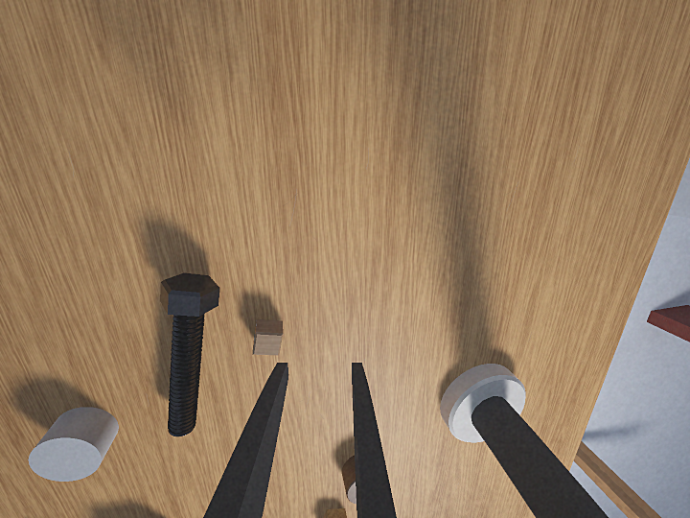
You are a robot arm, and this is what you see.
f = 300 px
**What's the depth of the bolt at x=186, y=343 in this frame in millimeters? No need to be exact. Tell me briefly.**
Roughly 201 millimetres from the viewpoint.

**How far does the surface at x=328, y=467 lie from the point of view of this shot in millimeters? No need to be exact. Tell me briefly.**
About 310 millimetres.

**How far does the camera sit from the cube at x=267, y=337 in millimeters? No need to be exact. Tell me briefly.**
Roughly 218 millimetres.

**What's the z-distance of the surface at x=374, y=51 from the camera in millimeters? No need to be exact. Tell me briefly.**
Roughly 186 millimetres.

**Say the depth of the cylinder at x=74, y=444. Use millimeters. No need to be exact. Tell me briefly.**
About 206 millimetres from the camera.

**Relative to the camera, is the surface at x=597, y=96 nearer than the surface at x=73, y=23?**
Nope.

